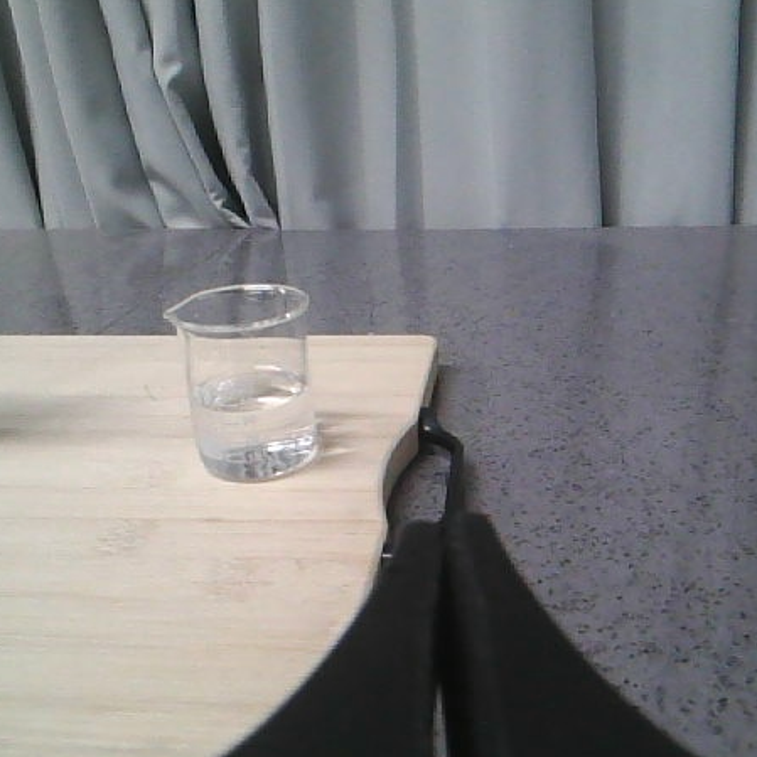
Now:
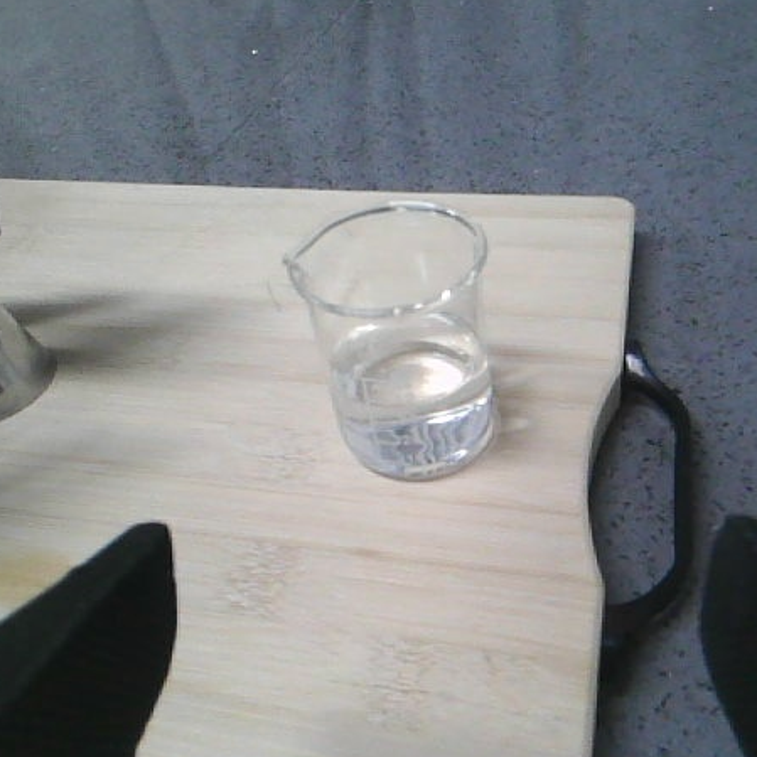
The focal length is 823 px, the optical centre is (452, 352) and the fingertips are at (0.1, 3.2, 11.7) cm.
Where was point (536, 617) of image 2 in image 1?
[336, 541]
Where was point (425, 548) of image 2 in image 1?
[258, 514]
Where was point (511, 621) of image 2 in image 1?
[318, 544]
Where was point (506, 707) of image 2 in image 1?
[308, 584]
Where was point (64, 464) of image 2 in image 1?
out of view
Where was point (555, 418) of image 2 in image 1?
[363, 446]
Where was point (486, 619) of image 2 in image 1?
[299, 544]
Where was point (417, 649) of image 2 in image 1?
[246, 562]
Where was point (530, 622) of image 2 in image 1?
[331, 544]
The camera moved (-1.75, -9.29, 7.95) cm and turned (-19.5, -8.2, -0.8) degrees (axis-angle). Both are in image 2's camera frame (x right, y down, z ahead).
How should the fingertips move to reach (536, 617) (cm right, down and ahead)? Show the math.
In image 1: (336, 541)
Lens distortion: small
With the camera's turn undone = (336, 541) rotated by (19.5, 8.2, 0.8) degrees = (456, 256)
Parallax in y = 256 - 617 = -361 px
Pixels from centre = 256 - 352 = -96 px
Depth = (focal length * move down - pixels from centre * move ahead) / parallax = (823 * (-9.29) - (-96) * 7.95) / (-361) = (-7645.67 - (-763.2)) / (-361) = -6882.47 / (-361) = 19.1 cm
Right of the camera = (x - centre x) * depth / focal length = (536 - 452) * 19.1 / 823 = 1.9 cm
Down from the camera = (y - centre y) * depth / focal length = (617 - 352) * 19.1 / 823 = 6.2 cm
From the fingertips = (right, down, depth) - fingertips = (1.9, 6.2, 19.1) - (0.1, 3.2, 11.7) = (1.8, 3.0, 7.4) cm
If I closed now, would that point be between the fingertips? no
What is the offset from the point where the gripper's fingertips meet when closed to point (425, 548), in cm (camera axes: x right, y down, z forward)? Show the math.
In image 1: (258, 514)
Lens distortion: small
With the camera's turn undone = (258, 514) rotated by (19.5, 8.2, 0.8) degrees = (381, 228)
Parallax in y = 228 - 548 = -320 px
Pixels from centre = 228 - 352 = -124 px
Depth = (focal length * move down - pixels from centre * move ahead) / parallax = (823 * (-9.29) - (-124) * 7.95) / (-320) = (-7645.67 - (-985.8)) / (-320) = -6659.87 / (-320) = 20.8 cm
Right of the camera = (x - centre x) * depth / focal length = (425 - 452) * 20.8 / 823 = -0.7 cm
Down from the camera = (y - centre y) * depth / focal length = (548 - 352) * 20.8 / 823 = 5.0 cm
From the fingertips = (right, down, depth) - fingertips = (-0.7, 5.0, 20.8) - (0.1, 3.2, 11.7) = (-0.8, 1.8, 9.1) cm
If I closed now, would that point be between the fingertips? no
